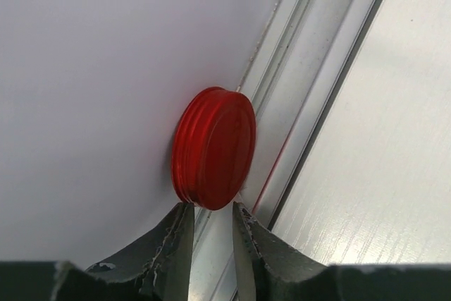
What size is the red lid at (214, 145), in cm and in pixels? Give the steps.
Actual size ≈ 5.3 cm
Opposite edges: (198, 204), (229, 91)
Apparent size = √((229 - 198)² + (204 - 91)²) = 117 px
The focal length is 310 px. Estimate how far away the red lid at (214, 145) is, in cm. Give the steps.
Depth = focal length × actual size / apparent size = 310 × 5.3 / 117 = 14.0 cm
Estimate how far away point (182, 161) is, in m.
0.136
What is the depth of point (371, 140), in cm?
13.3
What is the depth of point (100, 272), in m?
0.070
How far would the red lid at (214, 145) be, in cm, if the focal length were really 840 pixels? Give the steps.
Depth = focal length × actual size / apparent size = 840 × 5.3 / 117 = 38.1 cm
